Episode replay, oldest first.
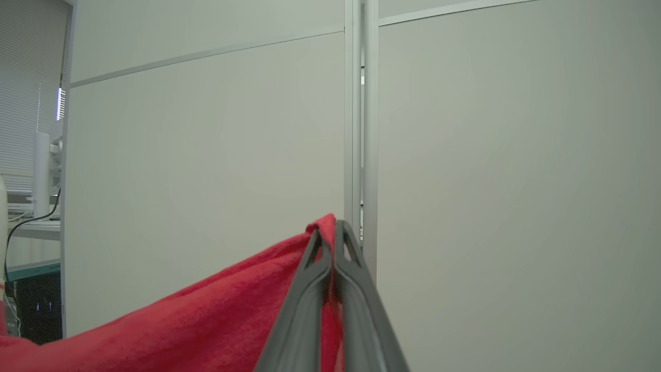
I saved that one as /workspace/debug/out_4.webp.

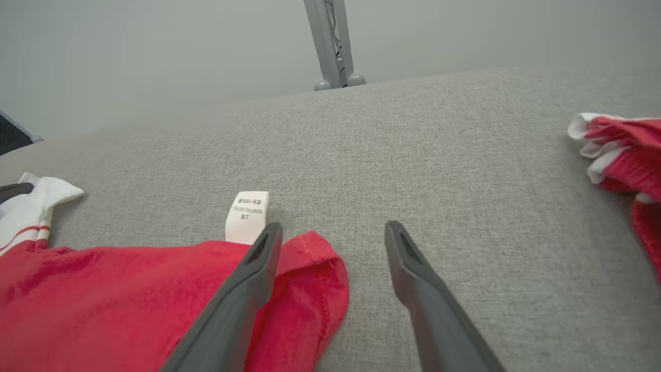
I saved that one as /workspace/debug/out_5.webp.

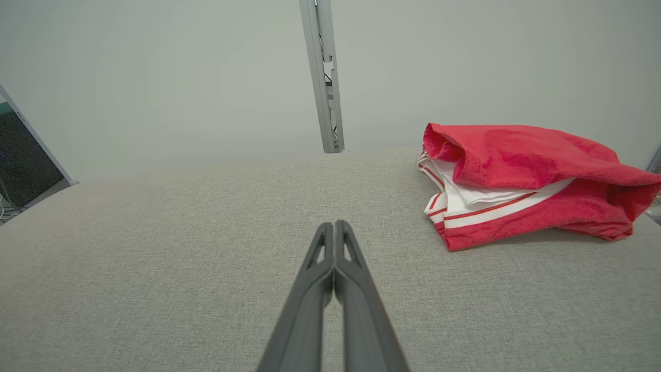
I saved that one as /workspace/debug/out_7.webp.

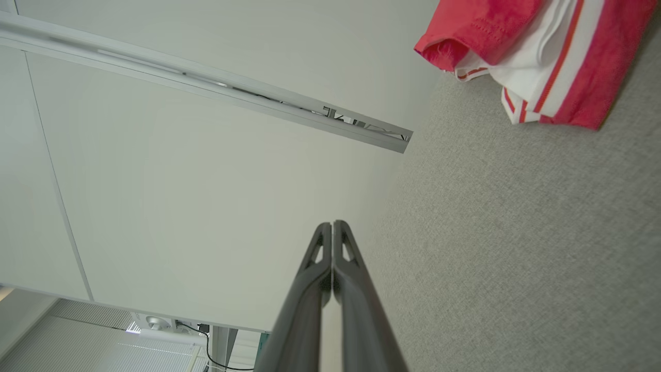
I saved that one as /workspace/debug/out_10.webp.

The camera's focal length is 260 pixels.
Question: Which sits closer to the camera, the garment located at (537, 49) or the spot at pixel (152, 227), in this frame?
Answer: garment located at (537, 49)

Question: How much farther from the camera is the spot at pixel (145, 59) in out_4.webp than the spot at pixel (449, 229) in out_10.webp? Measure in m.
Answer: 0.575

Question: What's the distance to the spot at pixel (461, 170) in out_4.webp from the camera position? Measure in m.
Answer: 0.523

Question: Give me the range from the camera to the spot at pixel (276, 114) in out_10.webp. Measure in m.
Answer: 0.683

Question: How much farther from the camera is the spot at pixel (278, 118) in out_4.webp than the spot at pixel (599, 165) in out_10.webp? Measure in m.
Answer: 0.519

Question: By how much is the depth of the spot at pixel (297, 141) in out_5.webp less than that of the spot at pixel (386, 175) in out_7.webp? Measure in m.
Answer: 0.178

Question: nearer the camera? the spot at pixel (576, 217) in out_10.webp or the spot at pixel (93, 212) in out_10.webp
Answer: spot at pixel (576, 217) in out_10.webp

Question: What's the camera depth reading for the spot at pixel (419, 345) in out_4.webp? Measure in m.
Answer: 0.535

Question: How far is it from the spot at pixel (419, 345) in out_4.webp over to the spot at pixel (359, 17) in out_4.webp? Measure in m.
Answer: 0.748

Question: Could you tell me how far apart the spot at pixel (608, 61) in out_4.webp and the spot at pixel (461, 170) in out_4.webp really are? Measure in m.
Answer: 0.328

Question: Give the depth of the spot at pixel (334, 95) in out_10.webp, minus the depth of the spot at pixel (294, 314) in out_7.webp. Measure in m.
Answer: 0.596

